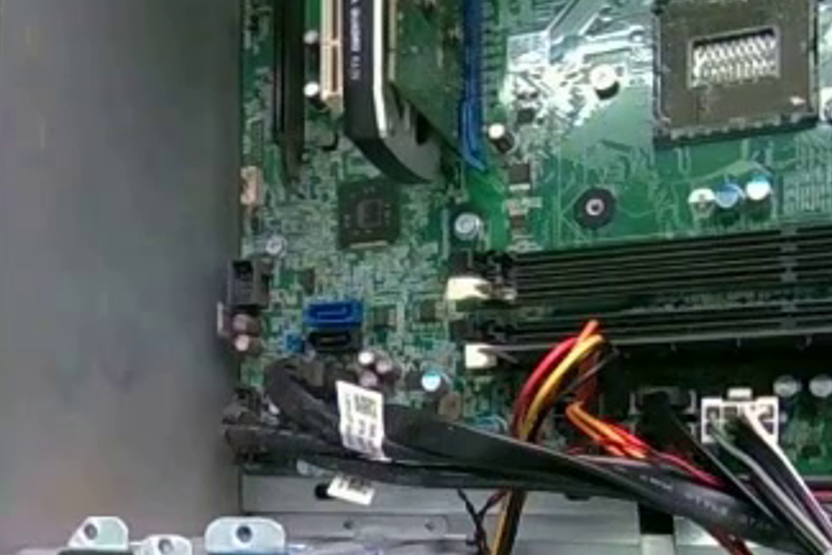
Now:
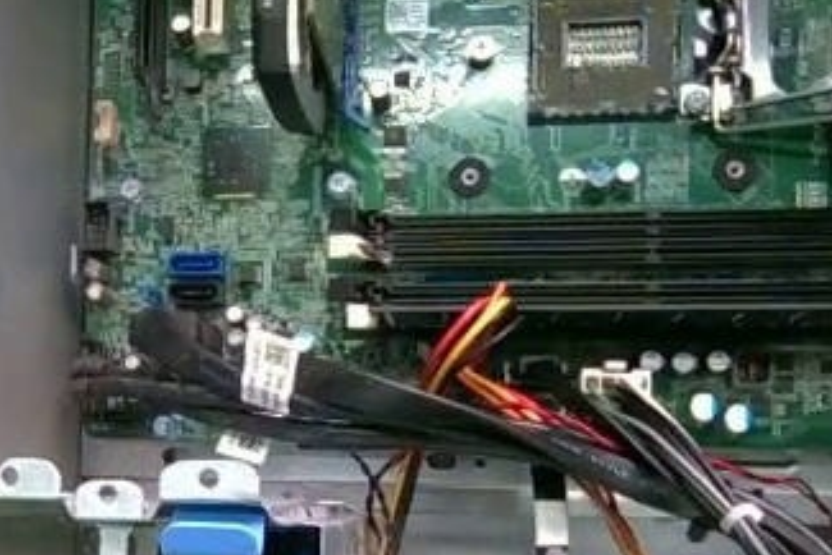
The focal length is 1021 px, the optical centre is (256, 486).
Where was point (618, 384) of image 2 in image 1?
[736, 415]
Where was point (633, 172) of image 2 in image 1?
[764, 189]
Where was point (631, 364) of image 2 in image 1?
[758, 391]
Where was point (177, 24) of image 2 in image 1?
[309, 89]
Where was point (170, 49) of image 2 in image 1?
[307, 112]
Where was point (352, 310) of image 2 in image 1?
[469, 351]
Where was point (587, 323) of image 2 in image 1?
[714, 350]
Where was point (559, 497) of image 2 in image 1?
[667, 532]
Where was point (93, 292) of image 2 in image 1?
[241, 344]
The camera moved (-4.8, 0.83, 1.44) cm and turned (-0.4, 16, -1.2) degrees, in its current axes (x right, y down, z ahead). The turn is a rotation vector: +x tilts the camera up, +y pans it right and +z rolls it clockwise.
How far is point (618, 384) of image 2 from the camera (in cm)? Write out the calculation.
In image 1: (736, 415)
Lens distortion: small
Without the rotation = (736, 415) rotated by (0.4, -16, 1.2) degrees = (422, 420)
Shift in x = 422 - 618 = -196 px
Pixels from centre = 422 - 256 = 166 px
Depth = (focal length * move right - pixels from centre * move ahead) / shift = (1021 * (-4.8) - 166 * 1.44) / (-196) = (-4900.8 - 239.04) / (-196) = -5139.84 / (-196) = 26.2 cm
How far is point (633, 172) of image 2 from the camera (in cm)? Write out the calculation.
In image 1: (764, 189)
Lens distortion: small
Without the rotation = (764, 189) rotated by (0.4, -16, 1.2) degrees = (450, 215)
Shift in x = 450 - 633 = -183 px
Pixels from centre = 450 - 256 = 194 px
Depth = (focal length * move right - pixels from centre * move ahead) / shift = (1021 * (-4.8) - 194 * 1.44) / (-183) = (-4900.8 - 279.36) / (-183) = -5180.16 / (-183) = 28.3 cm
